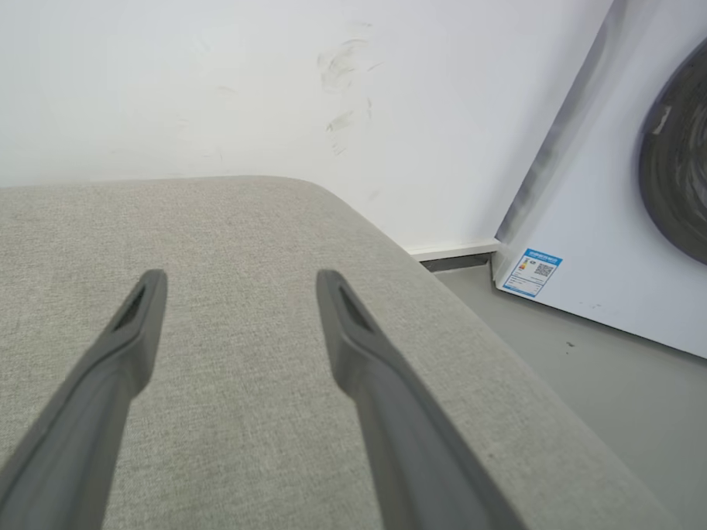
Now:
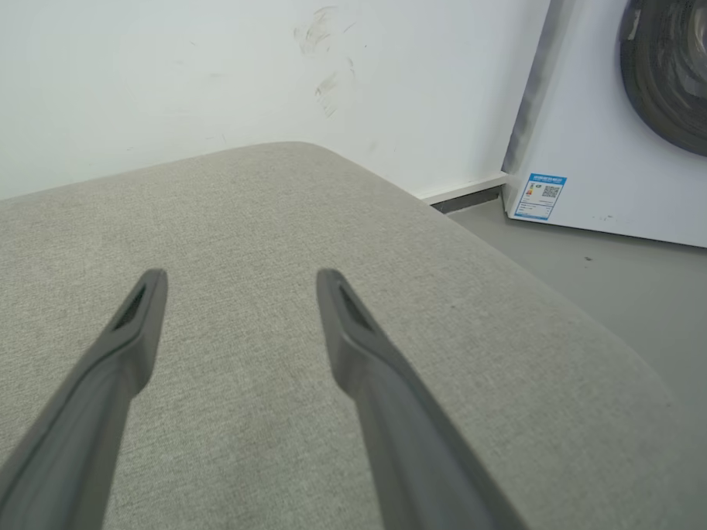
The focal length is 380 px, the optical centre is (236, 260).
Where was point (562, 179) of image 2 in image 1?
[557, 260]
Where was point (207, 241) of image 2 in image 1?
[185, 306]
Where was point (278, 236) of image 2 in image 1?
[275, 314]
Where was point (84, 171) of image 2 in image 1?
[55, 169]
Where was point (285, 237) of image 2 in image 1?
[284, 318]
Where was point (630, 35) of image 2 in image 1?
[656, 130]
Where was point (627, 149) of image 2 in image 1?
[627, 242]
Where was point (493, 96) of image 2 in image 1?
[502, 163]
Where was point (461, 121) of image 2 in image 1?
[467, 183]
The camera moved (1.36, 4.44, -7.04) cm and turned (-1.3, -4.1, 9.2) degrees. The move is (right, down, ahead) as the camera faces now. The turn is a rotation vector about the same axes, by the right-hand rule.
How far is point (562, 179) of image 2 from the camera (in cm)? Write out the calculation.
Match in image 1: (557, 260)
Lens distortion: too large to triangulate
Estimated depth ≈ 78.3 cm
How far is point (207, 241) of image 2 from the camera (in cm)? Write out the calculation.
Match in image 1: (185, 306)
Lens distortion: small
Without the rotation = (185, 306) rotated by (1.3, 4.1, -9.2) degrees = (220, 302)
Disparity in y = 302 - 241 = 61 px
Pixels from centre = 302 - 260 = 42 px
Depth = (focal length × move down - pixels from centre × move ahead) / disparity = (380 × 4.44 - 42 × (-7.04)) / 61 = (1687.2 - (-295.68)) / 61 = 1982.88 / 61 = 32.5 cm
